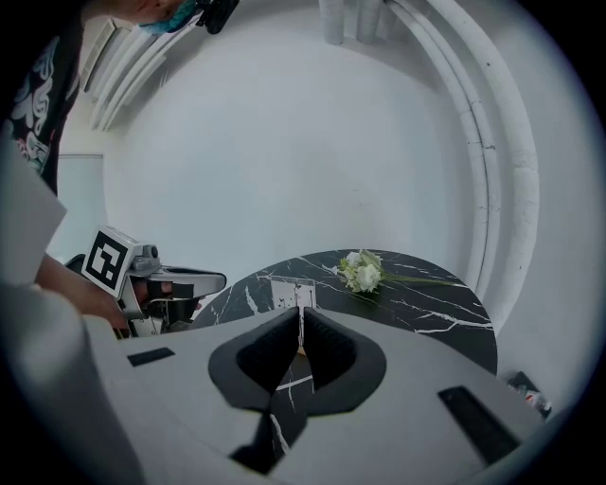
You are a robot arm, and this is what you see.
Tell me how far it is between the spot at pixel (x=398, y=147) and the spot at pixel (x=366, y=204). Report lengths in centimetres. Just about 33.0 centimetres.
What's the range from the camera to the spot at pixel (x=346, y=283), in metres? Estimated at 0.423 metres.
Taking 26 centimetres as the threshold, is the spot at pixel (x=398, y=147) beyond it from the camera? Yep.
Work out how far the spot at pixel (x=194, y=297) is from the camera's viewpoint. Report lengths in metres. I'd estimate 0.144 metres.
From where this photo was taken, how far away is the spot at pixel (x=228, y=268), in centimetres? Around 90.7 centimetres.
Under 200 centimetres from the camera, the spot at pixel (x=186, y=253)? Yep.
